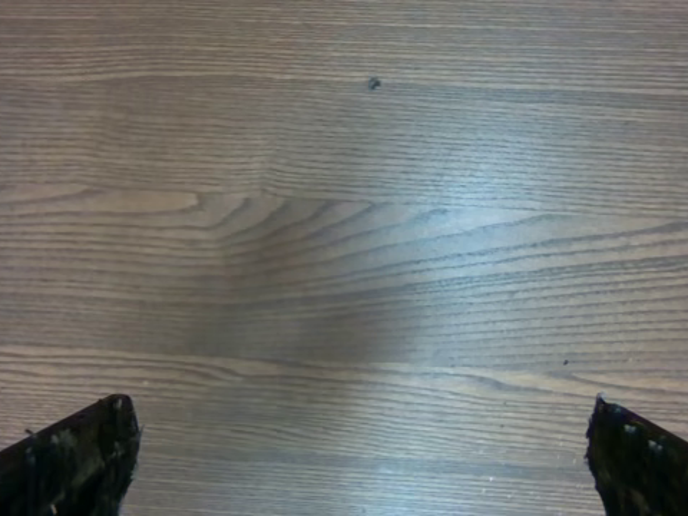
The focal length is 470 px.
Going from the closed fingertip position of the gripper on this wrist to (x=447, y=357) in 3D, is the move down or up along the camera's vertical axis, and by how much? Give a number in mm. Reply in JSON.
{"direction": "down", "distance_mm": 42}

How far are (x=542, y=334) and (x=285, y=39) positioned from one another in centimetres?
29.4

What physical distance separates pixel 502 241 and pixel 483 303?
48 mm

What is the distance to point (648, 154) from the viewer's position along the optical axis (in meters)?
0.34

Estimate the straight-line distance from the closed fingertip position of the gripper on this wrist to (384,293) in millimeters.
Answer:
257

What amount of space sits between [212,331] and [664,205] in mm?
354

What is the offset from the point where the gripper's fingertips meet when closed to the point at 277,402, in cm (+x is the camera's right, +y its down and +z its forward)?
(-5.5, 7.6, 26.2)

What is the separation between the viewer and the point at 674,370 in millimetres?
337

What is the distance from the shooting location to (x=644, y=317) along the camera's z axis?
1.108 feet

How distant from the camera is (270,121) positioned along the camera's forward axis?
0.35 metres

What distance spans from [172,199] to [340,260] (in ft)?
0.44

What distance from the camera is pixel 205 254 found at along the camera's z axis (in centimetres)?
35.8

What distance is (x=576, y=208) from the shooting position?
339 mm

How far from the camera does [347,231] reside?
1.151 ft

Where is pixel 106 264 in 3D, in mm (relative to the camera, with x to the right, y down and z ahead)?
(-180, 5, 363)

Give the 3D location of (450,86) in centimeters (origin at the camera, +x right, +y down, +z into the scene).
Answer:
(8.0, -12.8, 34.4)

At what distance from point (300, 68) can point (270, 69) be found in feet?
0.07

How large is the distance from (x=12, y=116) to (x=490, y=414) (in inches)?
16.90

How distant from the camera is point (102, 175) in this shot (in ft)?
1.19

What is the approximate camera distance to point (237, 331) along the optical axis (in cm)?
35.8

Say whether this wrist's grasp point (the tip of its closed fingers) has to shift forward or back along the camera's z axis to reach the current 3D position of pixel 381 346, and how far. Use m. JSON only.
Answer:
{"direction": "forward", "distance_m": 0.256}

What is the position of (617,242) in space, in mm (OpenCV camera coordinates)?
(205, -11, 338)

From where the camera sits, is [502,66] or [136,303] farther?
[136,303]
